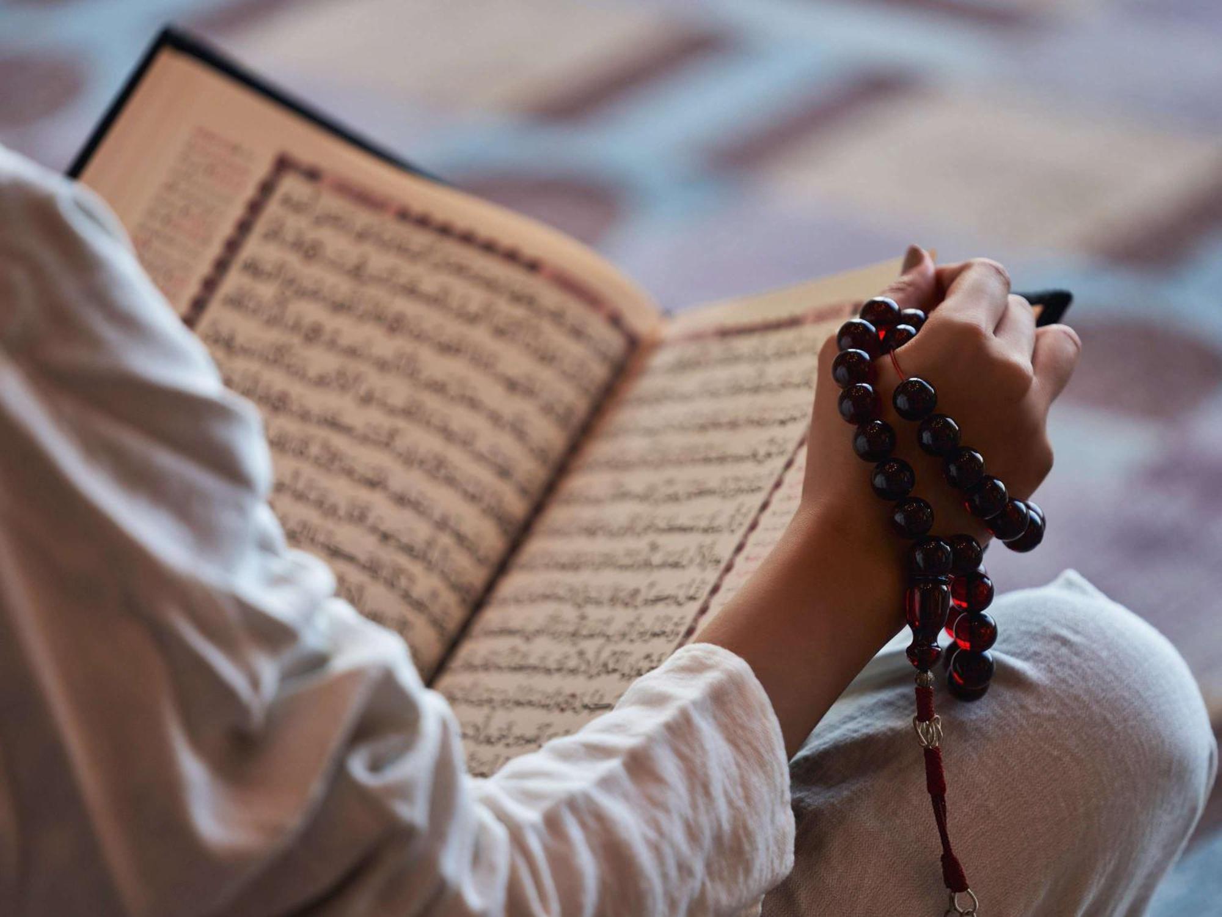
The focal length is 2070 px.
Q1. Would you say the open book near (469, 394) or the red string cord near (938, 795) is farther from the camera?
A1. open book

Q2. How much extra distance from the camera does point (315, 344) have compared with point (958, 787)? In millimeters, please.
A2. 228

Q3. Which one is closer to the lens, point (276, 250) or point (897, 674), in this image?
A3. point (897, 674)

